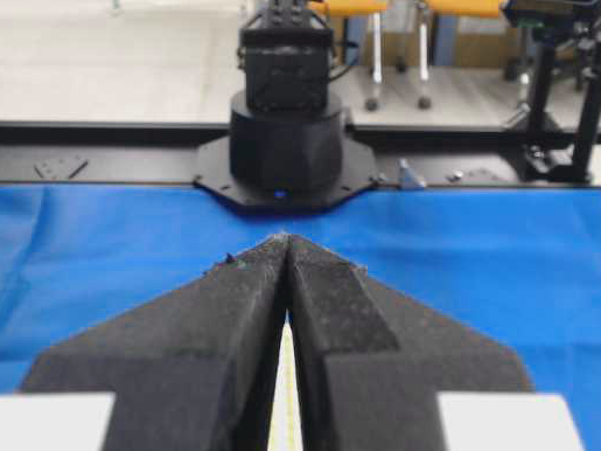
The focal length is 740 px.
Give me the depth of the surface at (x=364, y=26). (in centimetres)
about 314 centimetres
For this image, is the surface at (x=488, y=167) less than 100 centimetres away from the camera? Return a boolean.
true
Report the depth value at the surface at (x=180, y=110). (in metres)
about 2.95 metres
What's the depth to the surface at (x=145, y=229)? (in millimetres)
about 660 millimetres
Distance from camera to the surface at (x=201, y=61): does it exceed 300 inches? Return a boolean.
false
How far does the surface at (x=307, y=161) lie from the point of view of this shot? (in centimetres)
about 68 centimetres
